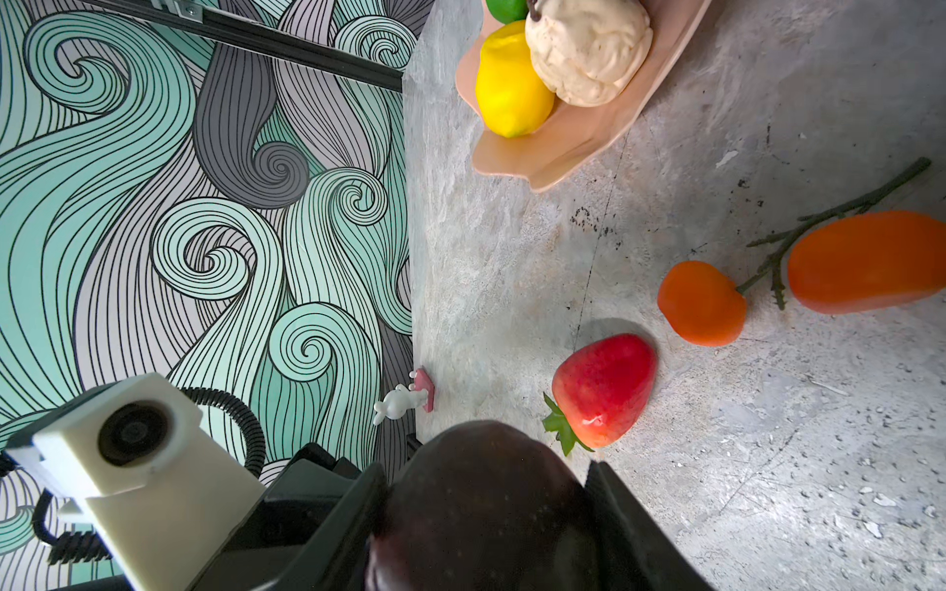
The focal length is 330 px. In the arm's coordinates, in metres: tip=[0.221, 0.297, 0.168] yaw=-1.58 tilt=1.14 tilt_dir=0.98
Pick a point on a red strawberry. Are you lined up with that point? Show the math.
Red strawberry: pixel (602, 382)
Going straight down, the gripper lands at: (753, 402)
Gap right in the image ≈ -0.064 m
Gap up in the image ≈ 0.002 m
Image right, in the arm's axes = (cos(yaw), sin(yaw)) = (cos(-1.58), sin(-1.58)) = (-0.009, -1.000)
Image up, in the arm's axes = (-sin(yaw), cos(yaw)) = (1.000, -0.009)
Move = gap right × image right + gap up × image up = -0.064 × (-0.009, -1.000) + 0.002 × (1.000, -0.009) = (0.003, 0.064) m
Target = tip + move = (0.221, 0.297) + (0.003, 0.064) = (0.224, 0.361) m
Distance to move = √(0.003² + 0.064²) = 0.064 m
Lined up (within 0.02 m)? 0.064 ≥ 0.02, so no
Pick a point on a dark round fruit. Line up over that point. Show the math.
Dark round fruit: pixel (488, 522)
Going straight down, the gripper lands at: (753, 402)
Gap right in the image ≈ 0.019 m, after correcting for the viewing angle (in raw pixels, the point is left of the landing spot)
Gap up in the image ≈ 0.001 m
Image right, in the arm's axes = (cos(yaw), sin(yaw)) = (cos(-1.58), sin(-1.58)) = (-0.009, -1.000)
Image up, in the arm's axes = (-sin(yaw), cos(yaw)) = (1.000, -0.009)
Move = gap right × image right + gap up × image up = 0.019 × (-0.009, -1.000) + 0.001 × (1.000, -0.009) = (0.001, -0.019) m
Target = tip + move = (0.221, 0.297) + (0.001, -0.019) = (0.222, 0.278) m
Distance to move = √(0.001² + (-0.019)²) = 0.019 m
Already lined up (within 0.02 m)? 0.019 < 0.02, so yes
